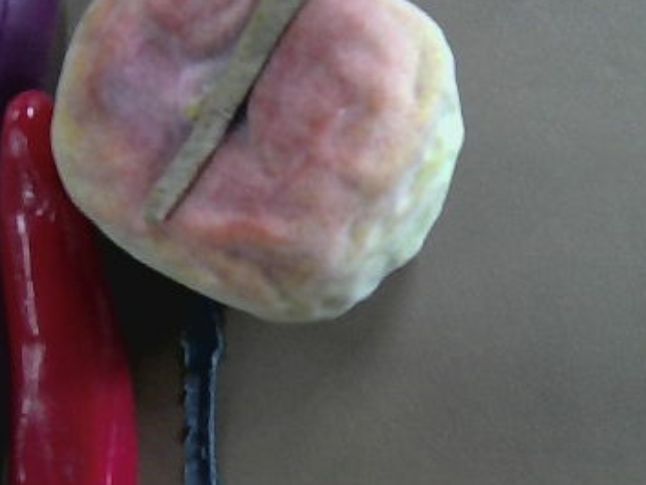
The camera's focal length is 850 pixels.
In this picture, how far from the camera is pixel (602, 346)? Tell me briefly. 19.6 cm, roughly.
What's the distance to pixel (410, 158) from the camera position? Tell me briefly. 14.5 cm, roughly.
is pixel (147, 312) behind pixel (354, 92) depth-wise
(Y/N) Y
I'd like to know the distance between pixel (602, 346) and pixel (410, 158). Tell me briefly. Straight line: 8.0 cm.
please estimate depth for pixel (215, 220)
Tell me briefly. 14.4 cm or so.
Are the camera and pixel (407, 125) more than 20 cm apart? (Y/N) N
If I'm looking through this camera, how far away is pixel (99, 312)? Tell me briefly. About 18.2 cm from the camera.
